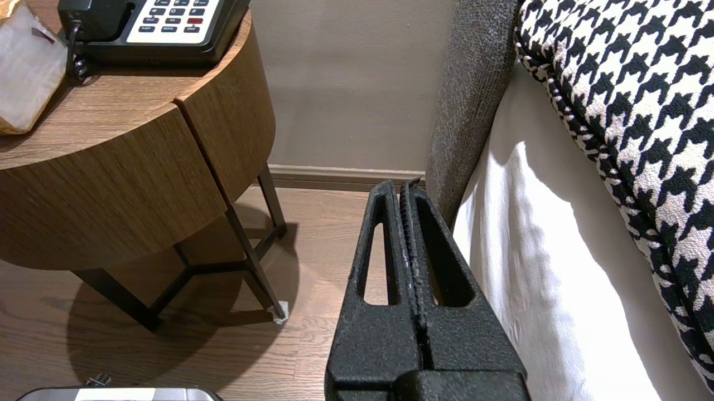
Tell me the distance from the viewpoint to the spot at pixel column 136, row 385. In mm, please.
684 millimeters

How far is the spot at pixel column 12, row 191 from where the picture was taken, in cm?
28.4 centimeters

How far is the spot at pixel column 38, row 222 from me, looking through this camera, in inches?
12.3 inches

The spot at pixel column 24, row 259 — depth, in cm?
35.0 centimeters

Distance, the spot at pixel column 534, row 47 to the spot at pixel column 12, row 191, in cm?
43.6 centimeters

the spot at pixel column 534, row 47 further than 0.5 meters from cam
no

